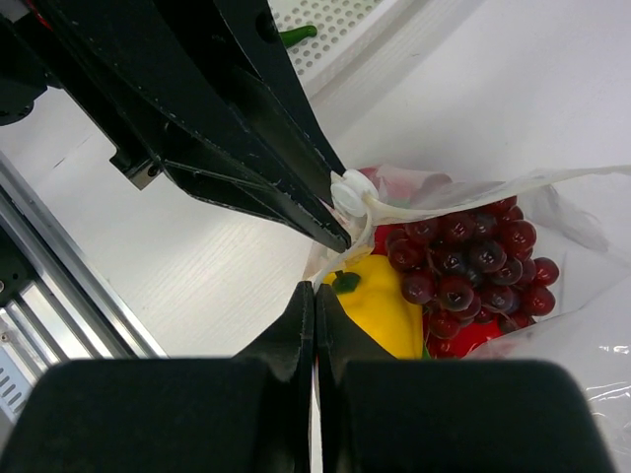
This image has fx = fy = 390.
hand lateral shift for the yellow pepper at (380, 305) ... Right by 0.04 metres
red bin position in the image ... Not visible
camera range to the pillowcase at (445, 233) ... Can't see any pillowcase
